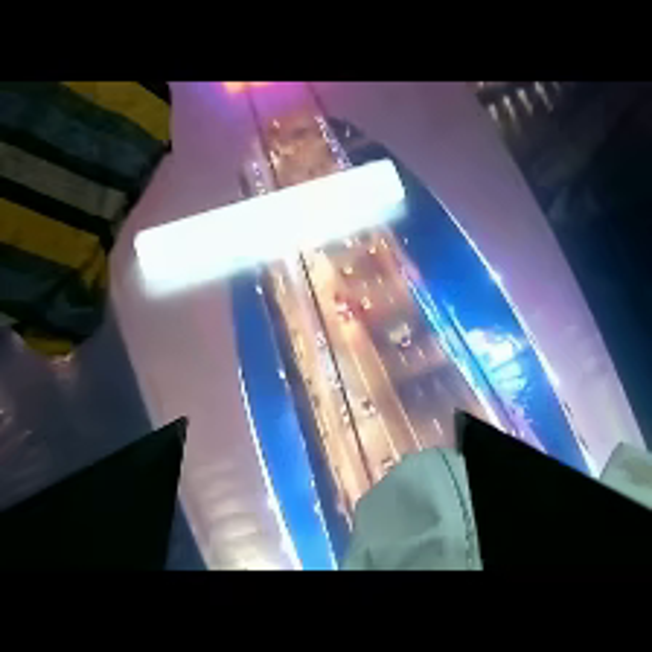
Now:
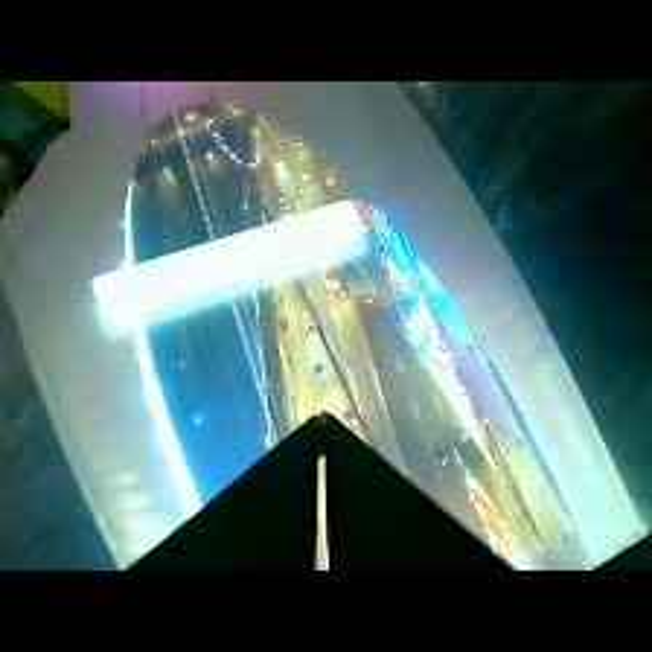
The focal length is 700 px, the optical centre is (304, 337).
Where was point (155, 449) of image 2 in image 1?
[254, 480]
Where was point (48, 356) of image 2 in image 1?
[159, 390]
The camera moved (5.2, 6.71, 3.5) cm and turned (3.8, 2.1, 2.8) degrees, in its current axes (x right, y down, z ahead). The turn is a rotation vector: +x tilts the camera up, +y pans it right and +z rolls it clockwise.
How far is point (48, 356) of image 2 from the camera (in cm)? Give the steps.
Same point in image 1: (159, 390)
Lens distortion: small
Corrected for the turn = (159, 390) rotated by (-3.8, -2.1, -2.8) degrees = (135, 445)
Parallax in y = 445 − 356 = 89 px
Pixels from centre = 445 − 337 = 108 px
Depth = (focal length × move down − pixels from centre × move ahead) / parallax = (700 × 6.71 − 108 × 3.5) / 89 = (4697 − 378) / 89 = 4319 / 89 = 48.5 cm
